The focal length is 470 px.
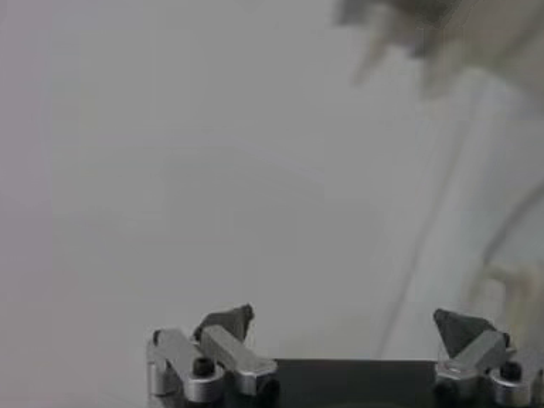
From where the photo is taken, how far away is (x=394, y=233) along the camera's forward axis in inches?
26.22

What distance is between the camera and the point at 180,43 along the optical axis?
68.8cm

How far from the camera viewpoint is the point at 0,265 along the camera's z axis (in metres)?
0.740

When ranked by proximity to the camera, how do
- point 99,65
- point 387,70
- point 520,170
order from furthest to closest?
1. point 99,65
2. point 387,70
3. point 520,170

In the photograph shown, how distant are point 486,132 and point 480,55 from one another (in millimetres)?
251

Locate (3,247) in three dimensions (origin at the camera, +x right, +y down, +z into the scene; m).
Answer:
(-0.394, 0.064, 0.738)

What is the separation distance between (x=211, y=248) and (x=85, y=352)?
0.247 metres

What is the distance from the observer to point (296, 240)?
68.3cm

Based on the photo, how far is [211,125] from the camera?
2.260 ft

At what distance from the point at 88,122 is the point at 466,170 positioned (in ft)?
1.768

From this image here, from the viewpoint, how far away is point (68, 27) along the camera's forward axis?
0.709 m

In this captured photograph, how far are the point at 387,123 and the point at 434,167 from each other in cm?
9.3

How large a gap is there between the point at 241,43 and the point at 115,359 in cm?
50.1

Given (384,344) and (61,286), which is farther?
(61,286)

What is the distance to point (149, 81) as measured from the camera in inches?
27.43

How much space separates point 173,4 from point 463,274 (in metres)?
0.541

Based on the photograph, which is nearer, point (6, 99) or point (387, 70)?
point (387, 70)

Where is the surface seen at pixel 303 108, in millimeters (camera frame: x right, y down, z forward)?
(47, -138, 671)

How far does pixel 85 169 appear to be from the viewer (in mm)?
716

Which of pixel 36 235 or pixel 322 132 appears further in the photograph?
pixel 36 235

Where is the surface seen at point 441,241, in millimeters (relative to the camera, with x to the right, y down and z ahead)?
(222, 49, 591)

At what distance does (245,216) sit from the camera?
69.0 cm

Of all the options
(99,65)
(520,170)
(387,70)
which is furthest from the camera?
(99,65)
